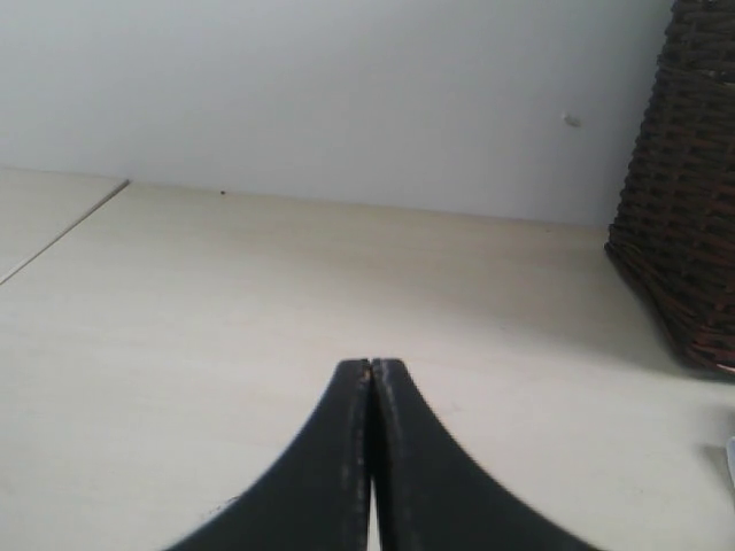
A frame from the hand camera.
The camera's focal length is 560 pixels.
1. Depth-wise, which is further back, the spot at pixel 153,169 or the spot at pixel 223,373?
The spot at pixel 153,169.
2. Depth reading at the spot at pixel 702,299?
44.4 centimeters.
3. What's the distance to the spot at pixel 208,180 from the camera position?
72.2 centimeters.
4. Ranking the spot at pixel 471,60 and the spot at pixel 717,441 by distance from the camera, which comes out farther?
The spot at pixel 471,60.
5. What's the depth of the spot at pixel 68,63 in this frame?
67.0 centimeters.
